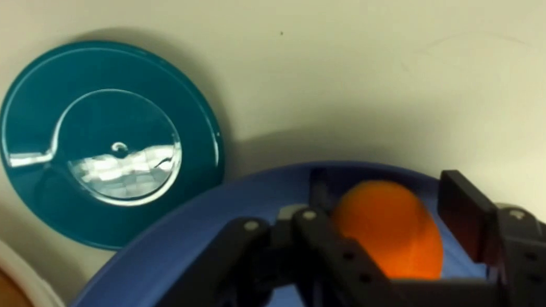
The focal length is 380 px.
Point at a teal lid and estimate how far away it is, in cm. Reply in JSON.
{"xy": [107, 129], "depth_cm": 18.0}
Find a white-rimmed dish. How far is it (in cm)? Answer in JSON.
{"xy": [28, 280], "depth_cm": 17.8}
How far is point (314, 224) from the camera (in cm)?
11.9
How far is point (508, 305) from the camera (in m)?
0.078
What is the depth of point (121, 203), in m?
0.187
